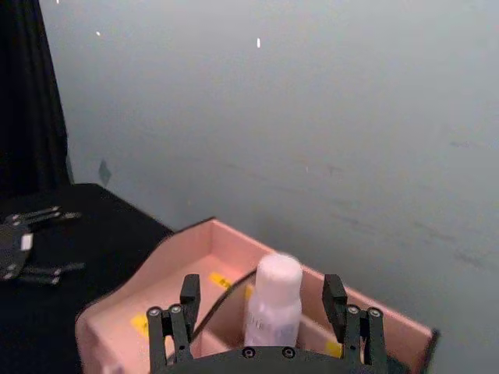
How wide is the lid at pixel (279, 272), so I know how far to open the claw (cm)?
Something like 3.4cm.
